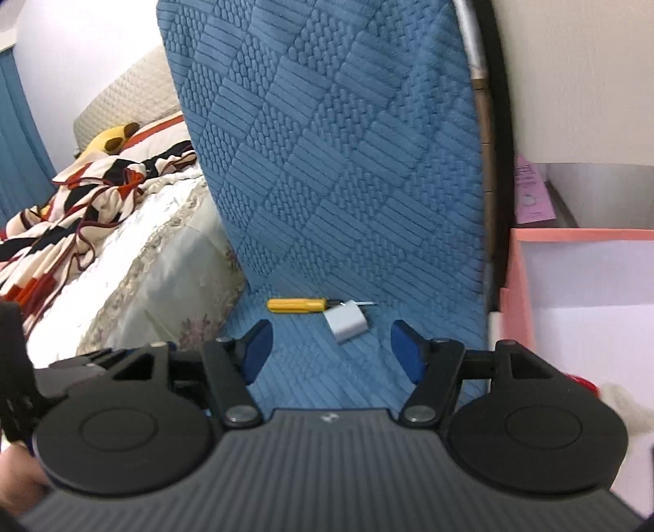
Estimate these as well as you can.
Input: Which one is more in the foreground, the white charger block located at 346,320 or the patterned blanket located at 89,189?
(1) the white charger block
(2) the patterned blanket
Output: (1) the white charger block
Input: How wide is the white charger block located at 346,320 where the fingers would close on it?
(1) 3 cm
(2) 5 cm
Output: (2) 5 cm
Input: Find the distance between the screwdriver and the camera.
(1) 30 cm
(2) 65 cm
(3) 20 cm
(4) 44 cm
Output: (4) 44 cm
Input: For this image, determine the depth of the pink-rimmed box.
(1) 40 cm
(2) 57 cm
(3) 19 cm
(4) 28 cm
Output: (4) 28 cm
